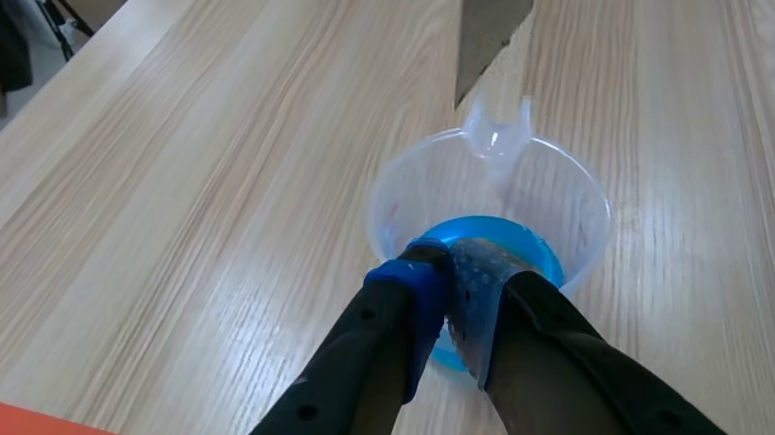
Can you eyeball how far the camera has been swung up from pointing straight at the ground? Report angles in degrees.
40 degrees
